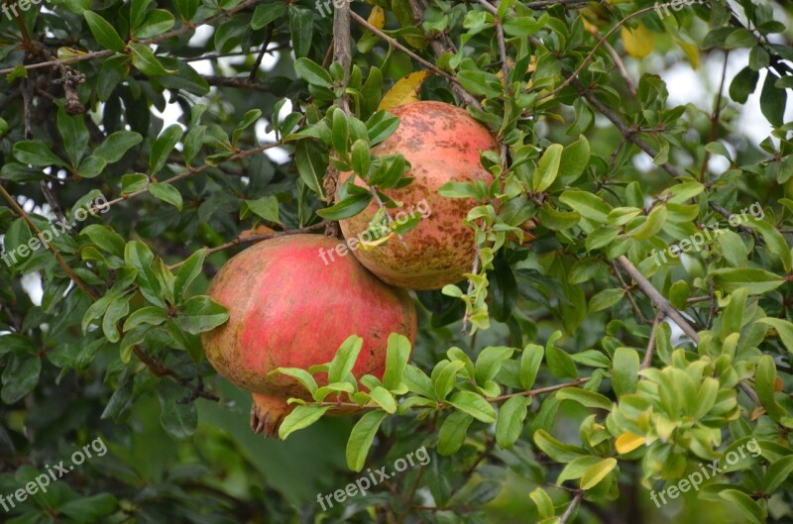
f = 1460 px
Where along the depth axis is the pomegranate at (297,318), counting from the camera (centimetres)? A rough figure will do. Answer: around 61 centimeters
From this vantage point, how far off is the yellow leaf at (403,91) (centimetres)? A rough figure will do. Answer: around 67 centimeters
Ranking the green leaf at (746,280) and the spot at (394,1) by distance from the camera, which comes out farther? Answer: the spot at (394,1)
